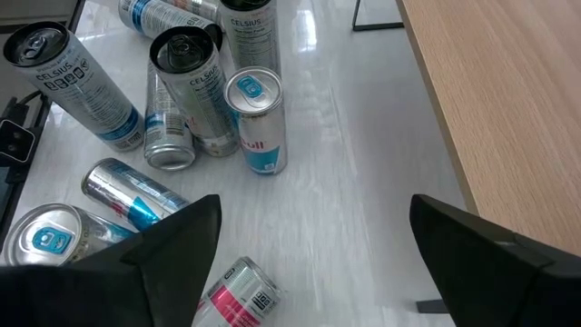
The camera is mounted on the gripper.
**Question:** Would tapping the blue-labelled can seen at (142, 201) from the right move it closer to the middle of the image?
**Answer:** No.

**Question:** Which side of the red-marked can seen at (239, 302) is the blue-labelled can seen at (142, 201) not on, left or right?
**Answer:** Right.

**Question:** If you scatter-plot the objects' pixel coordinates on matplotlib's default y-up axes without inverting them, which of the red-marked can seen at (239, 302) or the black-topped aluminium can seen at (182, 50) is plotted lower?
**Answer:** The black-topped aluminium can.

